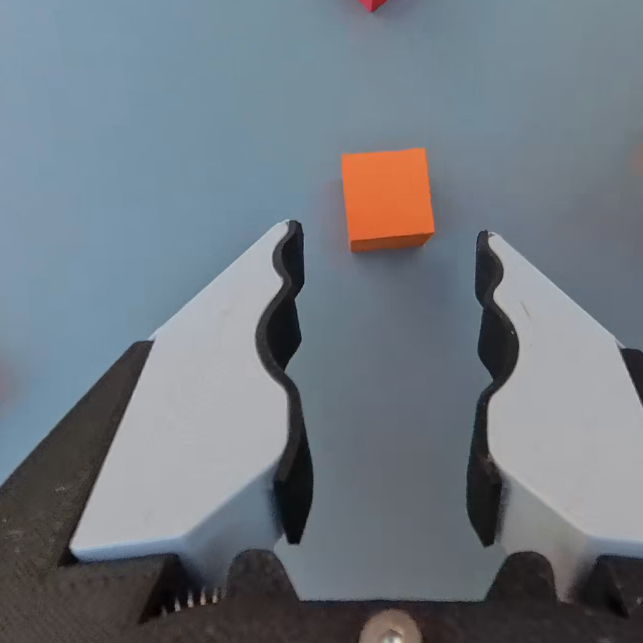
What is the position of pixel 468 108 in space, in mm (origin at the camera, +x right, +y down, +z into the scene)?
(53, -76, 173)

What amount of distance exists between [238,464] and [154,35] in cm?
15.9

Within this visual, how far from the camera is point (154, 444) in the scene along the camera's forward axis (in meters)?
0.080

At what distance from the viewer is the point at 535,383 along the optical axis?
0.082 metres

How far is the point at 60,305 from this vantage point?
18.0 cm

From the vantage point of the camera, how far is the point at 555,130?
0.564 ft

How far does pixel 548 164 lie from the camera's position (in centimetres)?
17.2

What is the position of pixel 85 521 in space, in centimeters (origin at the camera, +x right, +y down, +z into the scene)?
(-2.8, 2.4, 7.2)

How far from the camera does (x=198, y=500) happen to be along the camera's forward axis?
7.2 centimetres

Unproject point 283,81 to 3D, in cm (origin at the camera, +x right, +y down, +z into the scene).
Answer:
(-1.1, -8.2, 17.6)

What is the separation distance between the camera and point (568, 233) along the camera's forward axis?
0.172 metres

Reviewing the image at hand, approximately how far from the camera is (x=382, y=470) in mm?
176

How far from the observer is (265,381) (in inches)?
3.47
